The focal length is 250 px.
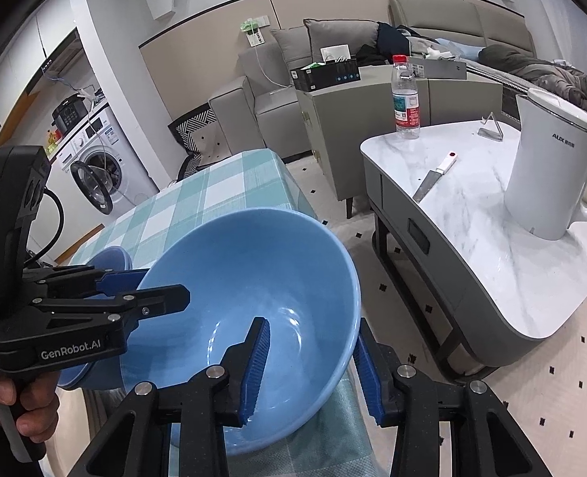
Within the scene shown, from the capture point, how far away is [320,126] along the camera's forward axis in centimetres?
64.1

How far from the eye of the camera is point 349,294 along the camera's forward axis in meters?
0.123

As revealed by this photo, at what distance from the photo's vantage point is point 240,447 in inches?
2.97

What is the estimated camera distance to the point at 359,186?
793mm

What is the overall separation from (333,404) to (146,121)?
1.808m

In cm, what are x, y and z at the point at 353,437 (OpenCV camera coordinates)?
(4.0, 13.7, 12.6)

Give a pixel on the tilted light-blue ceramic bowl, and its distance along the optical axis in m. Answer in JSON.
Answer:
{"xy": [256, 304], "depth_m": 0.201}

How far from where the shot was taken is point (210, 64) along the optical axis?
1463mm

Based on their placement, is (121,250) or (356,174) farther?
(356,174)

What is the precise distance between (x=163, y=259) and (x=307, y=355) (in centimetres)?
13.6

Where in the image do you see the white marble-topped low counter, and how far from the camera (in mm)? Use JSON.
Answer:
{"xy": [498, 226], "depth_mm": 301}

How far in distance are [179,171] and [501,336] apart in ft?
6.427

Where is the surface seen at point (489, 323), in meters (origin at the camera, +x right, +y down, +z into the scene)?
(0.266, 0.109, 0.243)

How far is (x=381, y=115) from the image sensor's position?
24.49 inches

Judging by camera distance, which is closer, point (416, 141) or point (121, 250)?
point (121, 250)

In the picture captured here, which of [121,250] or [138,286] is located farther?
[121,250]

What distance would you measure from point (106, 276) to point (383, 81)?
754 millimetres

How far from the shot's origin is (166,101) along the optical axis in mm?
1592

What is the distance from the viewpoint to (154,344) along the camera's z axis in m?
0.156
